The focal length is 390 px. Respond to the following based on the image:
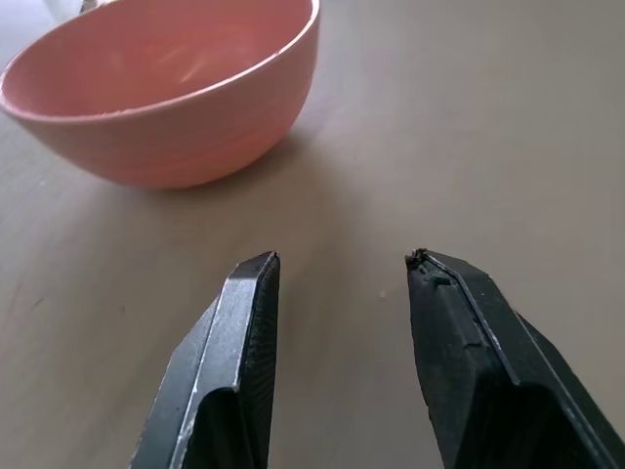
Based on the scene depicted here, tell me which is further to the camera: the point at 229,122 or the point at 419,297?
the point at 229,122

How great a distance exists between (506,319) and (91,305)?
0.133m

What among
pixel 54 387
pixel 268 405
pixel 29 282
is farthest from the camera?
pixel 29 282

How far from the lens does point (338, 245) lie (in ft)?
0.456

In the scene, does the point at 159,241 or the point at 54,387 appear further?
the point at 159,241

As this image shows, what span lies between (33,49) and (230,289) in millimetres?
181

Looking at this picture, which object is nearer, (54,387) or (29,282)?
(54,387)

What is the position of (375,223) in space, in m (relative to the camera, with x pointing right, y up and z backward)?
(0.027, 0.006, -0.144)

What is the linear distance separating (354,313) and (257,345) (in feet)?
0.162

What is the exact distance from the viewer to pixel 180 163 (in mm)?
144

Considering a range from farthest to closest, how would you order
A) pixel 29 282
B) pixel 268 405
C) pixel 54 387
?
1. pixel 29 282
2. pixel 54 387
3. pixel 268 405

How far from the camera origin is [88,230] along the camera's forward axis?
0.552 feet

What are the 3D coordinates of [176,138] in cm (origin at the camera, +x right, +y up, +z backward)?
(-4.2, 3.4, -13.0)

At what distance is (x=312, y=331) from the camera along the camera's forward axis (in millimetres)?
107

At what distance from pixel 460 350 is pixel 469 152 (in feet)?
0.393

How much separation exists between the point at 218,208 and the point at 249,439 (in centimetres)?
11.5

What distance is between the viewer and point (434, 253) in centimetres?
9.4

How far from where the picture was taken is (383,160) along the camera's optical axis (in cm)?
16.8

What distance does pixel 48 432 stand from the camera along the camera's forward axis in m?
0.112

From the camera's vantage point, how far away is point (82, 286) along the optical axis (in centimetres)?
14.7

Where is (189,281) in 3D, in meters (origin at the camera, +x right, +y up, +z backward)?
(-0.039, -0.015, -0.139)

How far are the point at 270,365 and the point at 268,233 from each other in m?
0.081

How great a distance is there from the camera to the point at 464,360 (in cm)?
6.4
